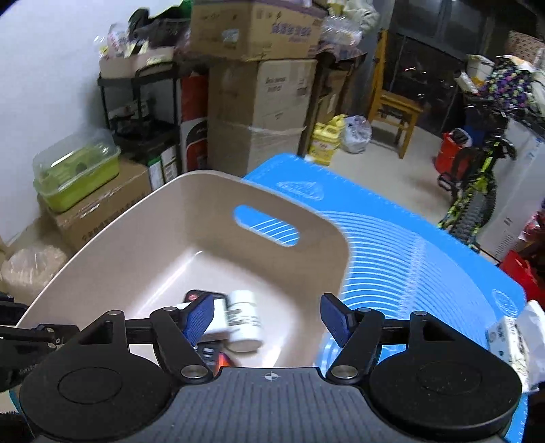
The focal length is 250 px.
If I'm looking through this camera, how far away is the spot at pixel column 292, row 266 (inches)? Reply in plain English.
The range from the camera to the spot at pixel column 292, row 266 is 11.5 in.
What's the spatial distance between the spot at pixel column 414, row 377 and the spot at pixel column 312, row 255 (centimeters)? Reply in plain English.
The actual distance between the spot at pixel column 414, row 377 and the spot at pixel column 312, row 255 is close to 21.9 cm.
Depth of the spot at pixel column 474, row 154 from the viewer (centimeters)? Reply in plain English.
From the lens, the spot at pixel column 474, row 154 is about 101.3 cm away.
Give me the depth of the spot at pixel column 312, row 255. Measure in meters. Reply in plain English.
The z-distance from the camera to the spot at pixel column 312, row 255 is 0.267 m.
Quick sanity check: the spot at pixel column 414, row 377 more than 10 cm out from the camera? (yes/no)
No
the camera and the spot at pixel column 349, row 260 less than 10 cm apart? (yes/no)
No
